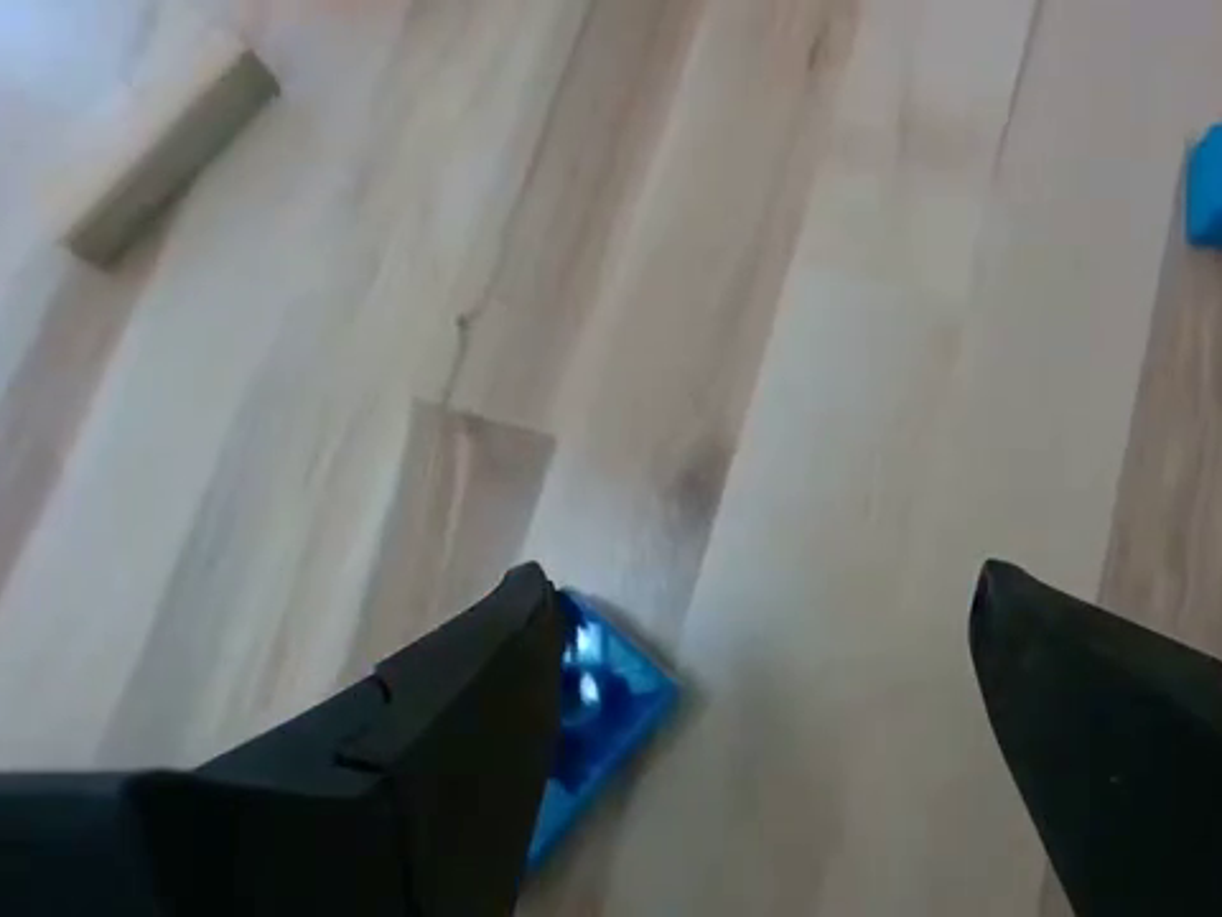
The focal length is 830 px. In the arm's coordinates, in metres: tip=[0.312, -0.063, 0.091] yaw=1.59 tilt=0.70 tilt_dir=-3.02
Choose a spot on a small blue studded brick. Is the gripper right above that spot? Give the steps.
Small blue studded brick: at (594, 701)
Going straight down, the gripper lands at: (767, 675)
Error right in the picture ≈ -0.035 m
Error up in the picture ≈ -0.006 m
Picture right, in the arm's axes = (cos(yaw), sin(yaw)) = (cos(1.59), sin(1.59)) = (-0.019, 1.000)
Picture up, in the arm's axes = (-sin(yaw), cos(yaw)) = (-1.000, -0.019)
Move = error right · picture right + error up · picture up = -0.035 · (-0.019, 1.000) + (-0.006) · (-1.000, -0.019) = (0.007, -0.035) m
Target = tip + move = (0.312, -0.063) + (0.007, -0.035) = (0.319, -0.098) m
Distance to move = √(0.007² + (-0.035)²) = 0.036 m
Lined up (within 0.02 m)? 0.036 ≥ 0.02, so no
